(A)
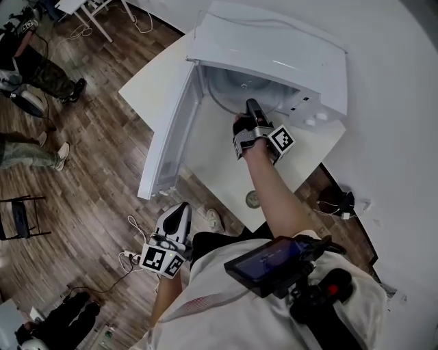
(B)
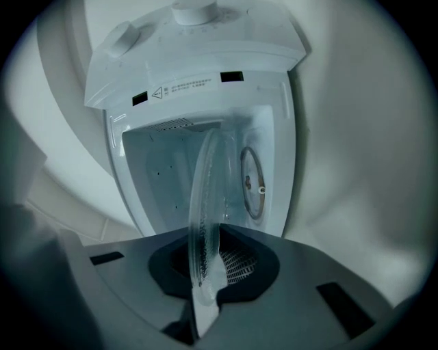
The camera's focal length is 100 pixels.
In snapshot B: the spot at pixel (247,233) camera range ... 9 centimeters
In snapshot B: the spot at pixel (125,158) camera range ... 11 centimeters
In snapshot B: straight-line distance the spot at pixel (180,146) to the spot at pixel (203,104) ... 24 centimeters
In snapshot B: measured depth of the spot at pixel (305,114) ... 9 centimeters
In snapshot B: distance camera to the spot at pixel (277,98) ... 8 centimeters
